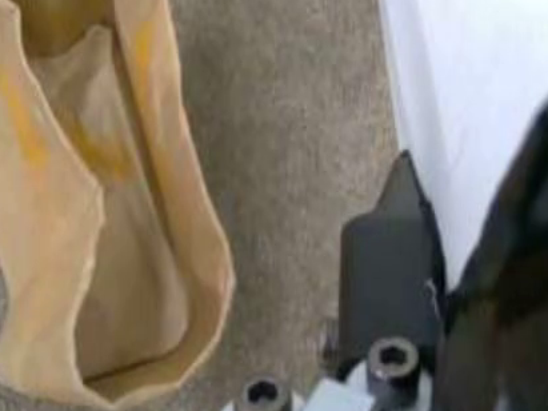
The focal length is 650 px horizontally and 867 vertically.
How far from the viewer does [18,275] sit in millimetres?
329

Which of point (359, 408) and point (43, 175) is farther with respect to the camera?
point (43, 175)

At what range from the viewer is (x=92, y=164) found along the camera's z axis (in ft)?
1.127

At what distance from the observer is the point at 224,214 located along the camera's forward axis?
36.3 cm

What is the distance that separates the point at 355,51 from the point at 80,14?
0.160 meters

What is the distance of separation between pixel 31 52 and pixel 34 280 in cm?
8.8

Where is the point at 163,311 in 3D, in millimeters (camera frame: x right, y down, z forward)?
(-54, 40, 334)

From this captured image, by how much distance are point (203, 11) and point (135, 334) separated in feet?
0.486

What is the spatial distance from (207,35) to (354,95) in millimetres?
91

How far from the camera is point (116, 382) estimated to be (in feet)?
0.979

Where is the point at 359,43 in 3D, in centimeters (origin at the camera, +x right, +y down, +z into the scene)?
(5.4, -7.7, 40.6)

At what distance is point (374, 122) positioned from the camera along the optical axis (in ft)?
1.297

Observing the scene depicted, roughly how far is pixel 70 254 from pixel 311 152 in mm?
145

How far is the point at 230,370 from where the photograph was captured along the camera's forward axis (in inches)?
13.50

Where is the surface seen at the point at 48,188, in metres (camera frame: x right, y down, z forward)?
(-0.101, -0.006, 0.314)

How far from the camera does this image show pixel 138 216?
341 mm

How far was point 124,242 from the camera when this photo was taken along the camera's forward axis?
336 mm

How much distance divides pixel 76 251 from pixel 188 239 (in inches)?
1.89

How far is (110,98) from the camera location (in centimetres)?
34.9
